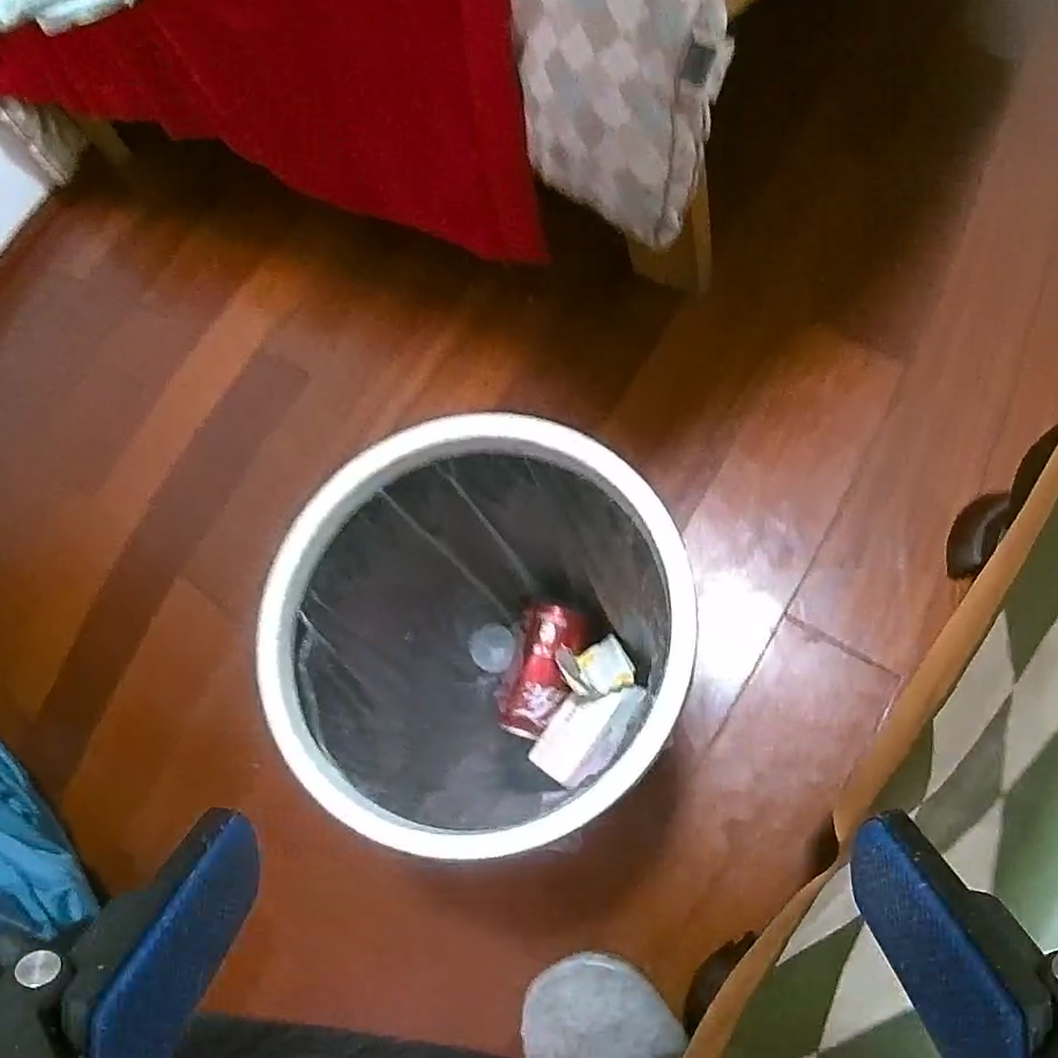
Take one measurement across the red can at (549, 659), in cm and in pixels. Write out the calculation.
Real size ≈ 10.4 cm
Opposite edges: (527, 737), (564, 607)
Apparent size = √((564 - 527)² + (737 - 607)²) = 135 px
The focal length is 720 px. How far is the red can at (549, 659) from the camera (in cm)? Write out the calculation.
Depth = focal length × real size / apparent size = 720 × 10.4 / 135 = 55.5 cm
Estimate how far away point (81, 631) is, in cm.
75.4
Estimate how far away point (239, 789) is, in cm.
65.1
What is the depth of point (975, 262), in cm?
63.5
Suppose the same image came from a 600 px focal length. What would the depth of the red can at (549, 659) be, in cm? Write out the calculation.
Depth = focal length × real size / apparent size = 600 × 10.4 / 135 = 46.2 cm
